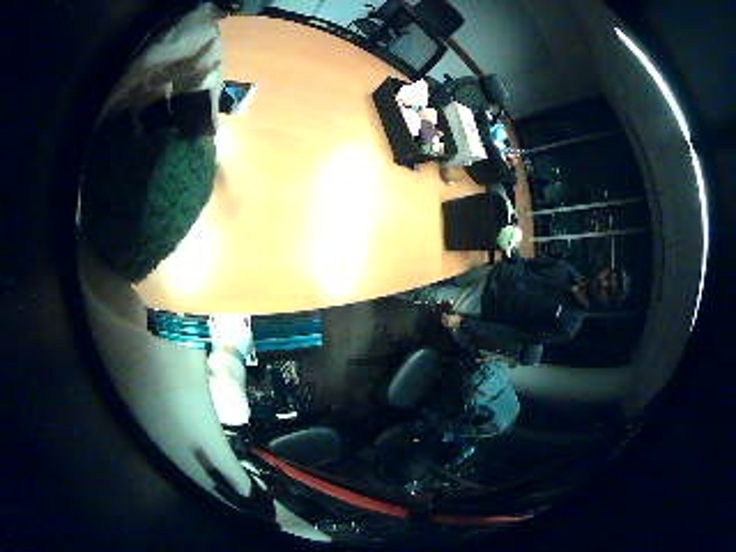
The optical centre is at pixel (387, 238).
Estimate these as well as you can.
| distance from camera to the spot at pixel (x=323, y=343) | 116.3 centimetres |
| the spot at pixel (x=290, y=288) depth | 44.6 centimetres |
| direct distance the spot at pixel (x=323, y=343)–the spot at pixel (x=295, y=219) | 116.7 centimetres |
